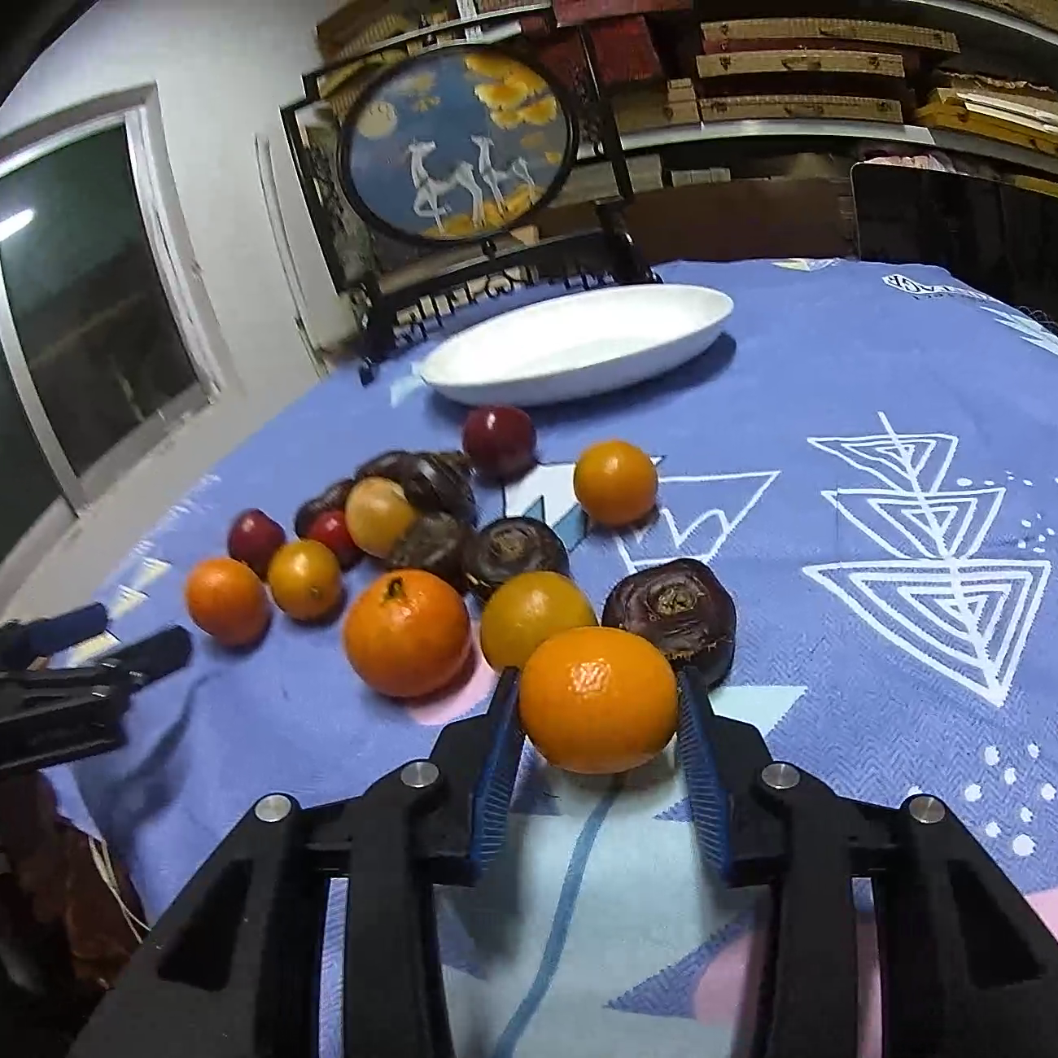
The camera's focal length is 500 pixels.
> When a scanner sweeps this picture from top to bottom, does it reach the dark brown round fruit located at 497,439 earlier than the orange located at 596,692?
Yes.
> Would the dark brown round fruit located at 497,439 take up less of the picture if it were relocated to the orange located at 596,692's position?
No.
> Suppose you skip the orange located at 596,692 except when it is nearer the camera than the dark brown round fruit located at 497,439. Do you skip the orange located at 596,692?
No.
